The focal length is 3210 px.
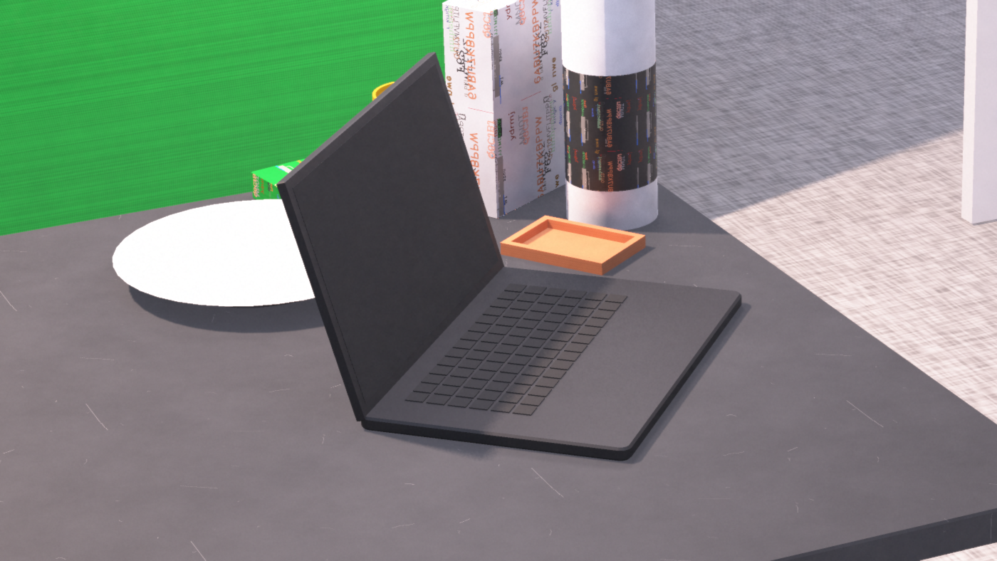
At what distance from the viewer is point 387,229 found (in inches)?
107.42

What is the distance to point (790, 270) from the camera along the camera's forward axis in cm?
464.9

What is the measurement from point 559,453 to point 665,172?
8.149 feet

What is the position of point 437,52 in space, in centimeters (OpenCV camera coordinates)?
(-6.8, -25.6, 359.0)

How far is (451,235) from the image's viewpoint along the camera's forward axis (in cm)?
284.2

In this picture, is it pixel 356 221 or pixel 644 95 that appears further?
pixel 644 95

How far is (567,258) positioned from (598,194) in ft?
0.333

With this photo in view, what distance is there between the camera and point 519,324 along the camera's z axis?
2804mm

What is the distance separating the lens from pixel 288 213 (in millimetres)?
2588

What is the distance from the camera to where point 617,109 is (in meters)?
2.993

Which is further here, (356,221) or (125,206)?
(125,206)

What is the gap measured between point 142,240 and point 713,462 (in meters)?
0.692

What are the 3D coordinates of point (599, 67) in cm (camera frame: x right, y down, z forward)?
(9.4, -19.8, 297.7)

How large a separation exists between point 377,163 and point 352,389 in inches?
8.51

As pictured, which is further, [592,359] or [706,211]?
[706,211]

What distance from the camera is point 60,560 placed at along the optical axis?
2440 mm

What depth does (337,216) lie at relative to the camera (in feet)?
8.697

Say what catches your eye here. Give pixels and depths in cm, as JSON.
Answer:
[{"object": "plate", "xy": [218, 257], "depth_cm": 299.8}, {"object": "box", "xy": [508, 95], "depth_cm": 304.9}]
